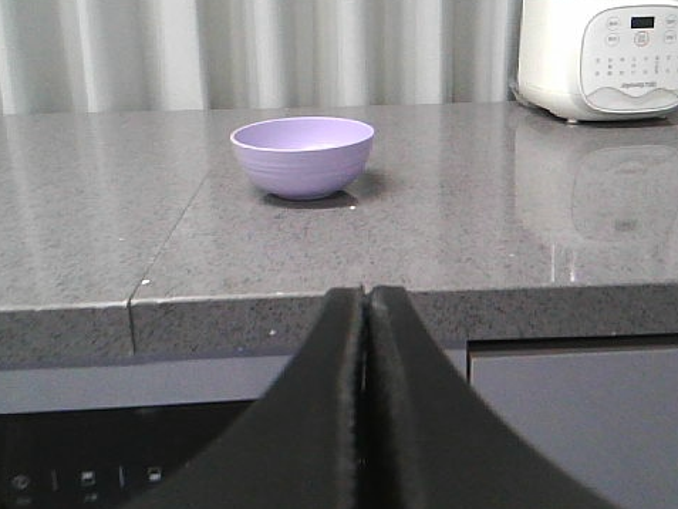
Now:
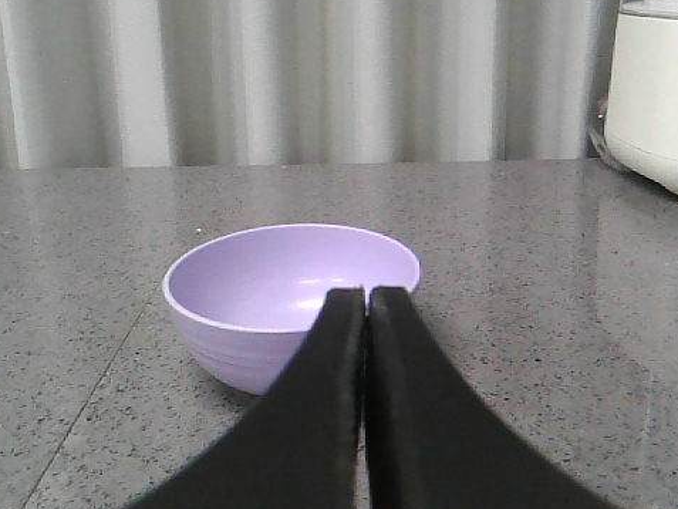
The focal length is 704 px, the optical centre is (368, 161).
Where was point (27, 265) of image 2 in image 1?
[125, 156]
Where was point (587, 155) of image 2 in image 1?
[509, 99]
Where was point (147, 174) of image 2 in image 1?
[187, 114]
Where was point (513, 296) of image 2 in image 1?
[436, 164]
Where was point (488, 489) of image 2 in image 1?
on the gripper
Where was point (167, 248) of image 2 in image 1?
[214, 148]
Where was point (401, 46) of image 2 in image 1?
[372, 19]
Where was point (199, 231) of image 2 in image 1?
hidden
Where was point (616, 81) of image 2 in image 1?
[523, 41]
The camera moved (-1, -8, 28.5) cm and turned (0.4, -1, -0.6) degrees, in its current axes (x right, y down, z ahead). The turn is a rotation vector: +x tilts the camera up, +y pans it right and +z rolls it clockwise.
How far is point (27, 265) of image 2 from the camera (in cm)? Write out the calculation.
In image 1: (125, 156)
Lens distortion: small
With the camera's turn undone = (125, 156) rotated by (-0.4, 1, 0.6) degrees = (139, 158)
Shift in x = 139 − 27 = 112 px
Pixels from centre = 139 − 368 = -229 px
Depth = (focal length × move right − pixels from centre × move ahead) / shift = (704 × (-1) − (-229) × 28.5) / 112 = (-704 − (-6526.5)) / 112 = 5822.5 / 112 = 52.0 cm
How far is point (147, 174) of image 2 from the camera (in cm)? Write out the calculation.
In image 1: (187, 114)
Lens distortion: small
With the camera's turn undone = (187, 114) rotated by (-0.4, 1, 0.6) degrees = (201, 117)
Shift in y = 117 − 174 = -57 px
Pixels from centre = 117 − 161 = -44 px
Depth = (focal length × move down − pixels from centre × move ahead) / shift = (704 × (-8) − (-44) × 28.5) / (-57) = (-5632 − (-1254)) / (-57) = -4378 / (-57) = 76.8 cm
